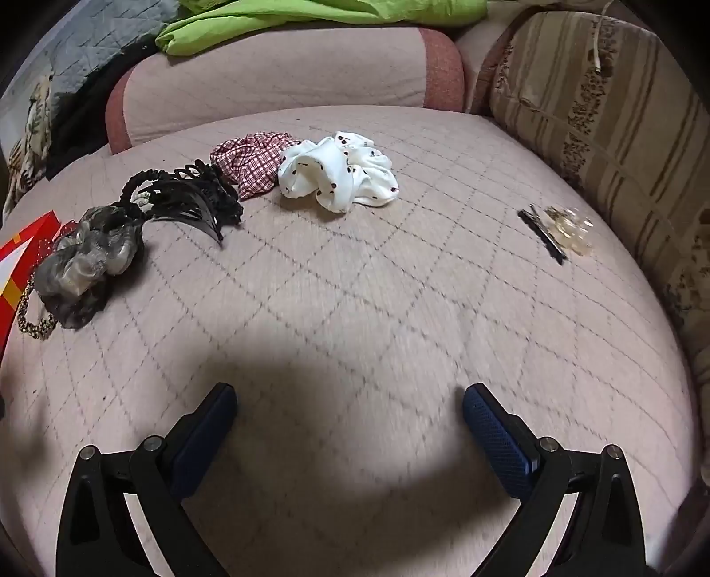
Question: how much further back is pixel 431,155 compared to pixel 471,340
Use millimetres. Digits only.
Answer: 123

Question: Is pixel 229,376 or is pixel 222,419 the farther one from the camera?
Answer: pixel 229,376

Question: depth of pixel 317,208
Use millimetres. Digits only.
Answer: 189

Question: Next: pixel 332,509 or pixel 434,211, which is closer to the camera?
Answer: pixel 332,509

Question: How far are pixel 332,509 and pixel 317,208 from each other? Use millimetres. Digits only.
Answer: 184

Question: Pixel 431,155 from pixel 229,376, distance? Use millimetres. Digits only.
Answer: 275

